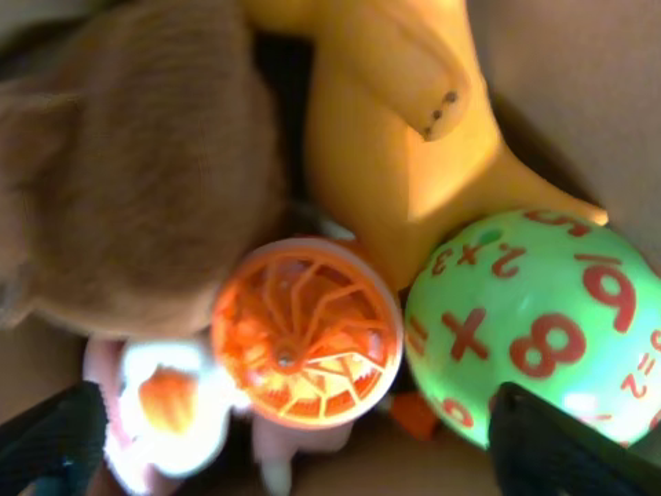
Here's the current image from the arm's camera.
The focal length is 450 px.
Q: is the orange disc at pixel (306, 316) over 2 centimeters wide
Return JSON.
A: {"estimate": true}
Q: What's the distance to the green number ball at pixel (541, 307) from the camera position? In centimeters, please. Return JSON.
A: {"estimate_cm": 9.3}
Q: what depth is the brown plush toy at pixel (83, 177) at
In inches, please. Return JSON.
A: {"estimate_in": 3.9}
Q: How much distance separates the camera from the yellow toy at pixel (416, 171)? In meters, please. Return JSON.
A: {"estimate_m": 0.106}
